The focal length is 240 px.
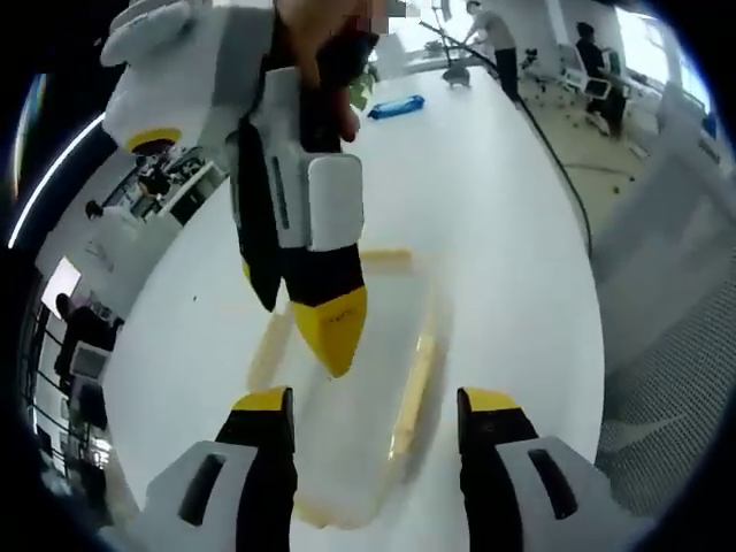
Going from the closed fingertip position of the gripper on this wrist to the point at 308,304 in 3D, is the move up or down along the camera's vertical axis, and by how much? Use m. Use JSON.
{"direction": "up", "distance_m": 0.040}

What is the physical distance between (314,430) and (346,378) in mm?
57

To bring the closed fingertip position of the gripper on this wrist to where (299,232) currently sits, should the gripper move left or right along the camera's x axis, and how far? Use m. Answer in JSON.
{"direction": "left", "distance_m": 0.022}

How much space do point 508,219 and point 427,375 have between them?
0.196 m

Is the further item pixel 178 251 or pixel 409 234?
pixel 178 251

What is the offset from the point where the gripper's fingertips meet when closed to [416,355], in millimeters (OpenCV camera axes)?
(37, 16, 70)

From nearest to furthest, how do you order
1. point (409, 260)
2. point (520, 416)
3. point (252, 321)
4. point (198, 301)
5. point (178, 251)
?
point (520, 416) → point (409, 260) → point (252, 321) → point (198, 301) → point (178, 251)

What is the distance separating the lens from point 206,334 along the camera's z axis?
0.304 metres

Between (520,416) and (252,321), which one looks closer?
(520,416)

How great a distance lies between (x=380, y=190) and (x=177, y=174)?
462.3 centimetres

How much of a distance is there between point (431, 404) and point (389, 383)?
0.040 m

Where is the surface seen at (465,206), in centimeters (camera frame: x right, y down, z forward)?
(11.2, -8.7, 28.3)

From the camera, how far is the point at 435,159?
1.232 ft

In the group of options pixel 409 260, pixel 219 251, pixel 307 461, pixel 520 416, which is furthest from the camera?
pixel 219 251

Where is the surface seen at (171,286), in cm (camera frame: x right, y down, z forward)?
(-53.2, 2.8, 47.4)

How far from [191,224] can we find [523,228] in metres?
1.034

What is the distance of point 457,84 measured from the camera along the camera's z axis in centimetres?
76.1

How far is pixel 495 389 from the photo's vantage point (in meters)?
0.155

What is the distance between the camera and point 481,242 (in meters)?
0.242

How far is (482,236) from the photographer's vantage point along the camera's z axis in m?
0.246

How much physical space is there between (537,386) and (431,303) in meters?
0.122

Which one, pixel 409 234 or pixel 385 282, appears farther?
pixel 409 234

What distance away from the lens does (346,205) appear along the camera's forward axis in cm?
7.4

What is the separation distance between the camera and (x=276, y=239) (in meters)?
0.143

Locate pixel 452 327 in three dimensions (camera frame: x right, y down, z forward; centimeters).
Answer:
(6.6, 4.4, 19.9)

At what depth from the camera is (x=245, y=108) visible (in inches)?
2.56

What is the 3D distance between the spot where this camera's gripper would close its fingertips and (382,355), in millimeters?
83
